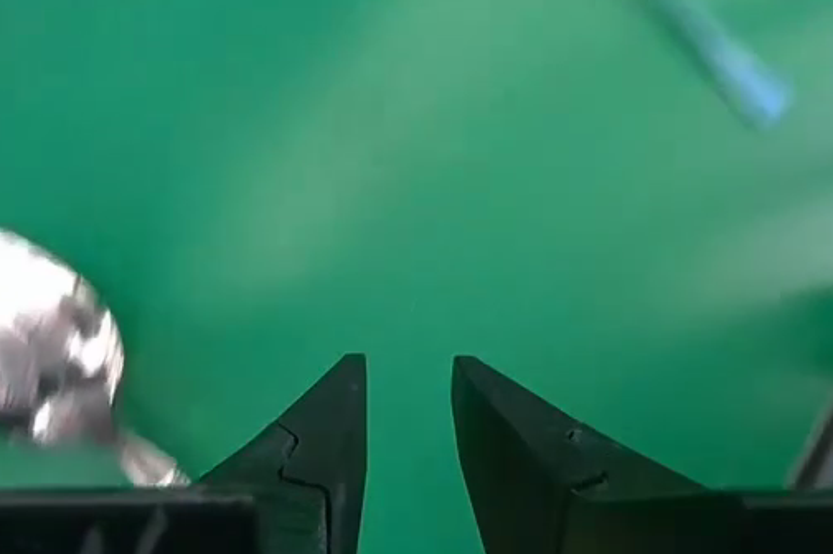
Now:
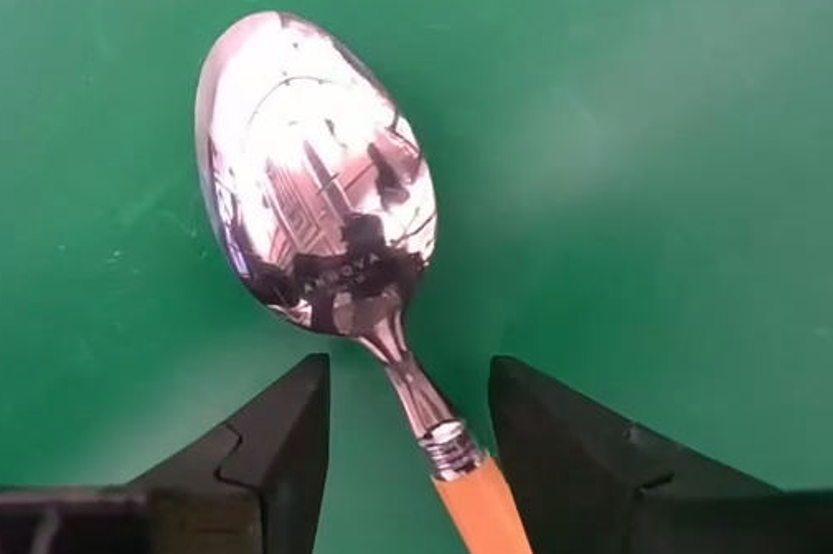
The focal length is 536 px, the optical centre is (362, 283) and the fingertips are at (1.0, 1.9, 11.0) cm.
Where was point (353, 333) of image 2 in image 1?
[81, 434]
